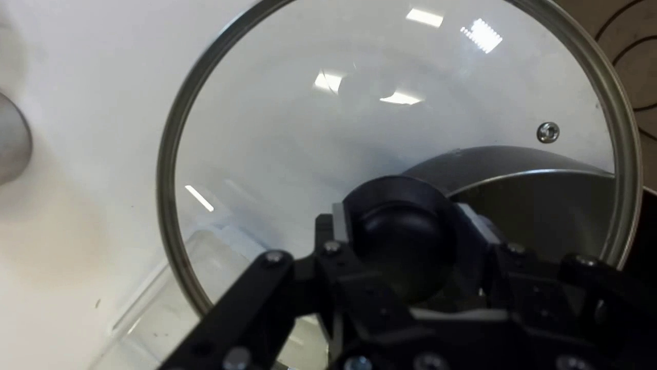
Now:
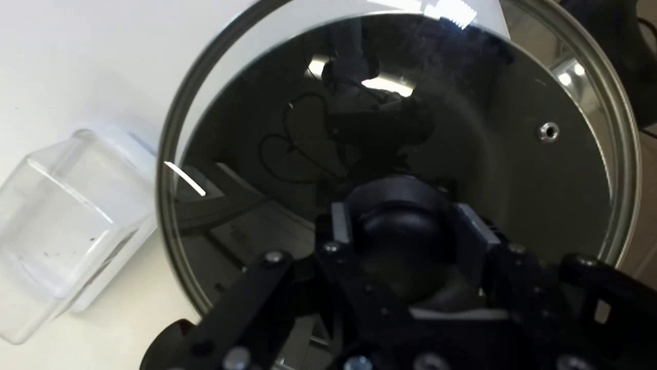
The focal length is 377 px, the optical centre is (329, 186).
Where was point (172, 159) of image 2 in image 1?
hidden
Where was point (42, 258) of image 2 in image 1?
[151, 338]
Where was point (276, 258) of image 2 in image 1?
on the gripper
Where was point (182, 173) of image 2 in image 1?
hidden
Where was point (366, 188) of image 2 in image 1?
moved
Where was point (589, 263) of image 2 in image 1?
on the gripper
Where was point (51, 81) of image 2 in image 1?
hidden
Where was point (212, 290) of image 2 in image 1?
out of view
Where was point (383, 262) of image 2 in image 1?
moved
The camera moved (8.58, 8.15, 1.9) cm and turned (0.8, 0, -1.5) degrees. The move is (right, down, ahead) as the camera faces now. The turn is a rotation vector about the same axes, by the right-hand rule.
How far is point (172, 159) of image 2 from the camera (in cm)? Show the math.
In image 1: hidden, so can't triangulate
Estimated depth: about 21.1 cm
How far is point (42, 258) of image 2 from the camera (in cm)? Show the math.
In image 1: (151, 338)
Lens distortion: small
With the camera's turn undone = (151, 338) rotated by (-0.8, 0, 1.5) degrees = (146, 339)
Disparity in x = 146 - 42 = 104 px
Pixels from centre = 146 - 329 = -183 px
Depth = (focal length * move right - pixels from centre * move ahead) / disparity = (377 * 8.58 - (-183) * 1.9) / 104 = (3234.66 - (-347.7)) / 104 = 3582.36 / 104 = 34.4 cm
